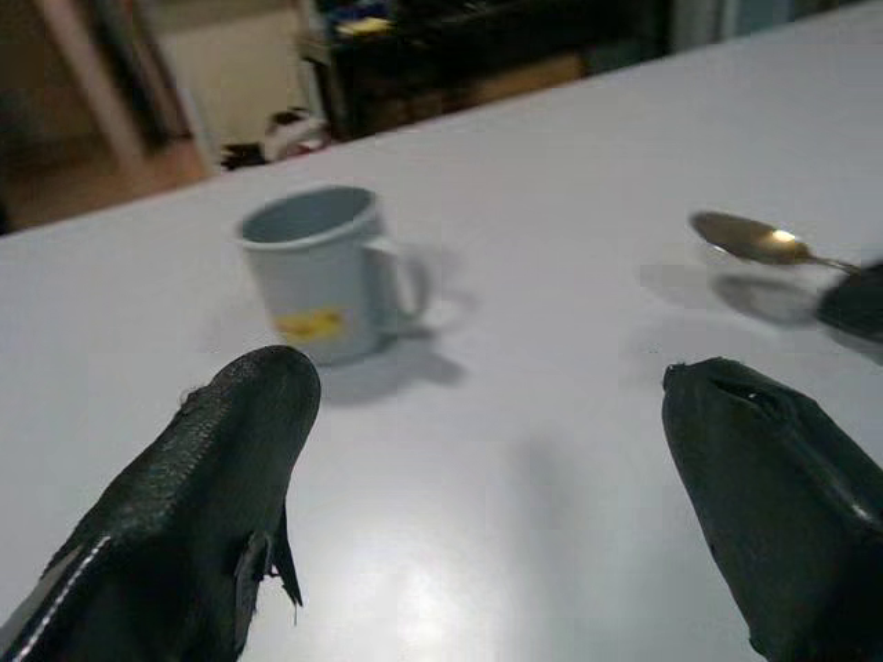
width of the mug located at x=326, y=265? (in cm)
about 7.8 cm
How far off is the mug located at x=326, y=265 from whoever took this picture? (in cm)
about 28.9 cm
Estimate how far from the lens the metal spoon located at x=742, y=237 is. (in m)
about 0.299 m
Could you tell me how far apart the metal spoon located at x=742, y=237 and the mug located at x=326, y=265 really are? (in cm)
about 22.0 cm
